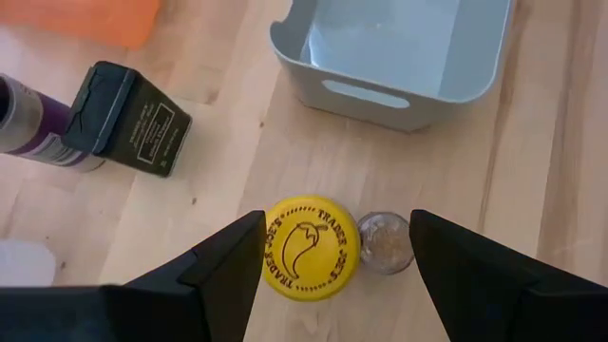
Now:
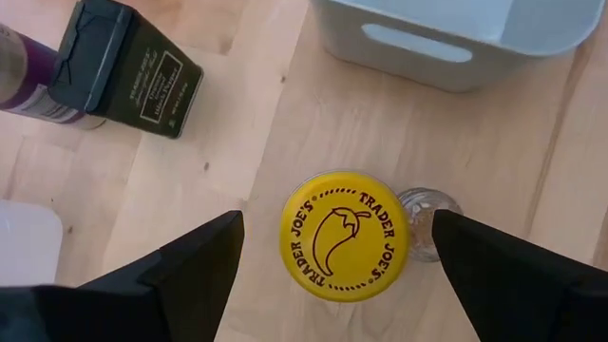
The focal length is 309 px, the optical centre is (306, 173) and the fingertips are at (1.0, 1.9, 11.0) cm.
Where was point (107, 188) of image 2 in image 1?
[102, 224]
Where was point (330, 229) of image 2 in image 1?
[296, 240]
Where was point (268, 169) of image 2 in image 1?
[250, 201]
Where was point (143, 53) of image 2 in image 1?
[143, 105]
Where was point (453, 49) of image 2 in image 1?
[394, 98]
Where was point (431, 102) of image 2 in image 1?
[388, 139]
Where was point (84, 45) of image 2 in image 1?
[94, 100]
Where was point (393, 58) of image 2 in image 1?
[351, 105]
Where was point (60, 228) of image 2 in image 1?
[53, 264]
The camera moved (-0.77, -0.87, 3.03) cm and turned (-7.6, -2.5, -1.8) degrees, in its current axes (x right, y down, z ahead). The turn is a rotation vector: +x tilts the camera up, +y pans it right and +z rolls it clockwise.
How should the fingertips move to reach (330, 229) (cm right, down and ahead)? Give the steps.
Match in image 1: (296, 240)
Lens distortion: small
Without the rotation = (296, 240) rotated by (7.6, 2.5, 1.8) degrees = (308, 198)
Disparity in y = 198 − 229 = -31 px
Pixels from centre = 198 − 173 = 25 px
Depth = (focal length × move down − pixels from centre × move ahead) ÷ disparity = (309 × (-0.87) − 25 × 3.03) ÷ (-31) = (-268.83 − 75.75) ÷ (-31) = -344.58 ÷ (-31) = 11.1 cm
Right of the camera = (x − centre x) × depth ÷ focal length = (330 − 306) × 11.1 ÷ 309 = 0.9 cm
Down from the camera = (y − centre y) × depth ÷ focal length = (229 − 173) × 11.1 ÷ 309 = 2.0 cm
From the fingertips = (right, down, depth) − fingertips = (0.9, 2.0, 11.1) − (1.0, 1.9, 11.0) = (-0.1, 0.1, 0.1) cm
Between the fingers? yes
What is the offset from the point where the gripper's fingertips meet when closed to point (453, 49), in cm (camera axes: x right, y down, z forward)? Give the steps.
Match in image 1: (394, 98)
Lens distortion: small
Without the rotation = (394, 98) rotated by (7.6, 2.5, 1.8) degrees = (416, 55)
Disparity in x = 416 − 453 = -37 px
Pixels from centre = 416 − 306 = 110 px
Depth = (focal length × move right − pixels from centre × move ahead) ÷ disparity = (309 × (-0.77) − 110 × 3.03) ÷ (-37) = (-237.93 − 333.3) ÷ (-37) = -571.23 ÷ (-37) = 15.4 cm
Right of the camera = (x − centre x) × depth ÷ focal length = (453 − 306) × 15.4 ÷ 309 = 7.3 cm
Down from the camera = (y − centre y) × depth ÷ focal length = (49 − 173) × 15.4 ÷ 309 = -6.2 cm
From the fingertips = (right, down, depth) − fingertips = (7.3, -6.2, 15.4) − (1.0, 1.9, 11.0) = (6.3, -8.1, 4.4) cm
Between the fingers? no
